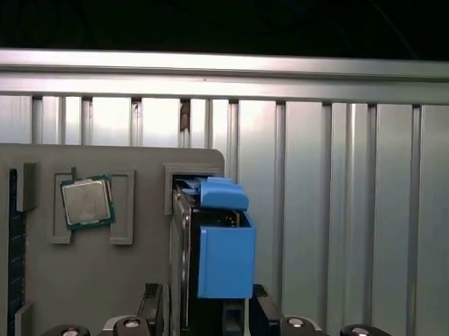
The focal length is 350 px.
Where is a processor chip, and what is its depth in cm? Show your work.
Position in the image: (86, 196)
Edge pixels: (84, 179), (92, 227)
Size in the image = √((92 − 84)² + (227 − 179)²) = 49 px
Physical size ≈ 3.7 cm
Depth = focal length × physical size / size in the image = 350 × 3.7 / 49 = 26.4 cm
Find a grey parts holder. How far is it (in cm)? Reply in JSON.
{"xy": [86, 277], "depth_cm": 27.0}
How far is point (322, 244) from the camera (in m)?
0.29
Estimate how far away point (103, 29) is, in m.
1.01
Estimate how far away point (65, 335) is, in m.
0.10
